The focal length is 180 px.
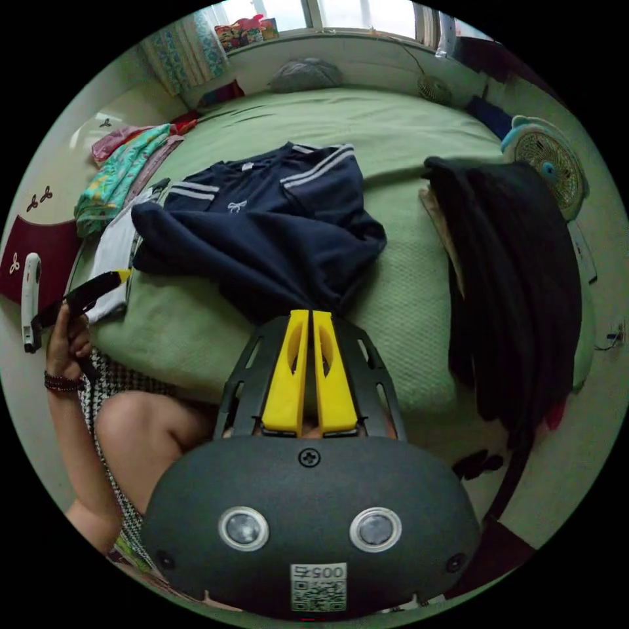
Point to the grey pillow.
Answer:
[304, 73]

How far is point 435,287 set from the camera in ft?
0.689

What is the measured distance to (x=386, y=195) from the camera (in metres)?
0.246

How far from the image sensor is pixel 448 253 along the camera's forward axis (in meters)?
0.211

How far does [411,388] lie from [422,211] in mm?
263

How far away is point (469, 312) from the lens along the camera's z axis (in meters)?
0.163

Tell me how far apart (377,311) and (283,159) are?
34.9cm

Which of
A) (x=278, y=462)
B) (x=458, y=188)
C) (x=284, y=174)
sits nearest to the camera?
(x=278, y=462)

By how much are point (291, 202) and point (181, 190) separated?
0.298m

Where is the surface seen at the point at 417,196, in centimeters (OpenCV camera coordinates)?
(16.8, -20.3, 23.8)

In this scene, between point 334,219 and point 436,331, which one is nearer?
point 436,331

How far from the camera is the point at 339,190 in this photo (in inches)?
9.43

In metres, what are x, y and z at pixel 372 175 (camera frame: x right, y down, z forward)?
(0.094, -0.238, 0.242)

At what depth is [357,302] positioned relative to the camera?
22.3cm

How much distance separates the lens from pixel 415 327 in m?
0.203

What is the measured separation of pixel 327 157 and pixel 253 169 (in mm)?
156

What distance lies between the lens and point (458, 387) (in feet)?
0.602

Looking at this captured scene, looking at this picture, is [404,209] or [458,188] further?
[404,209]
